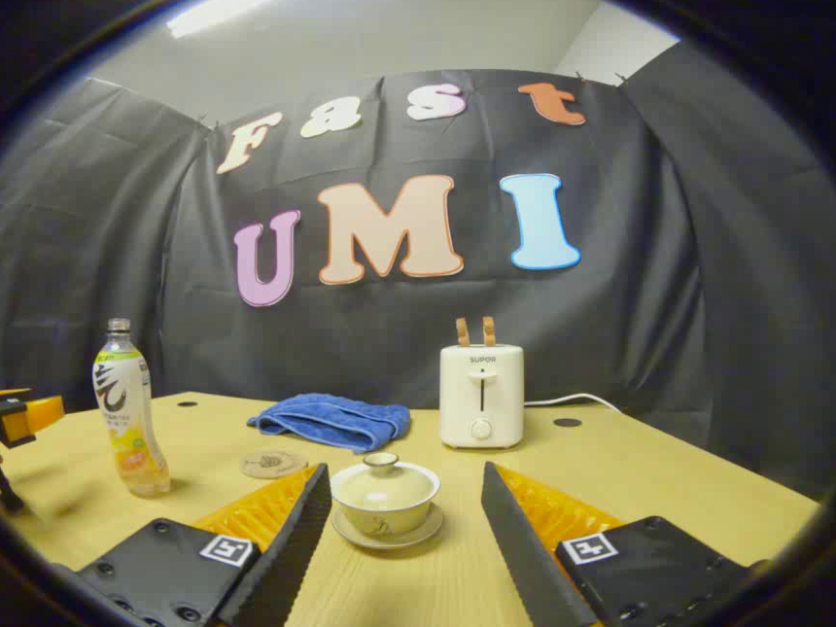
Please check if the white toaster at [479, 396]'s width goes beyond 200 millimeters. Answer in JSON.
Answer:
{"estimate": false}
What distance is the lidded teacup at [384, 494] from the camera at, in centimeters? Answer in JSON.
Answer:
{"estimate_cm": 21.9}
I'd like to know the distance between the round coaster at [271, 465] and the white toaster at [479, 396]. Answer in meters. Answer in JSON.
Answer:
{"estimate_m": 0.334}
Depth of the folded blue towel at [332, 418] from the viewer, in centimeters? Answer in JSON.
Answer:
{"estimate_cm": 52.8}
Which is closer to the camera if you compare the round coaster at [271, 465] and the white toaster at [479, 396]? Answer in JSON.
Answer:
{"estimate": "round coaster"}
